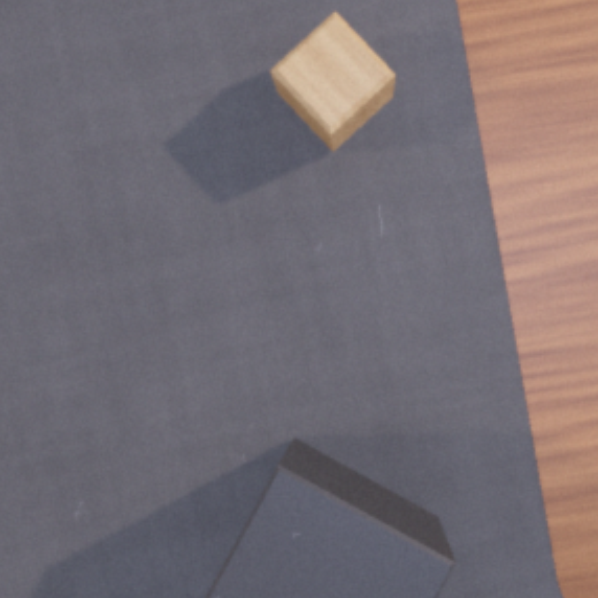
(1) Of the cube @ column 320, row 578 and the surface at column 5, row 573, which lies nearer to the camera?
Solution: cube @ column 320, row 578
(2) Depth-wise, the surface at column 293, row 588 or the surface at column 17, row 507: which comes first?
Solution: surface at column 293, row 588
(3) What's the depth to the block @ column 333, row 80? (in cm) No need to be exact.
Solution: 21
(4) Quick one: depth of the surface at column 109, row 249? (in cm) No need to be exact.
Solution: 24
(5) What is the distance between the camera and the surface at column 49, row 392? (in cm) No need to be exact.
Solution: 24
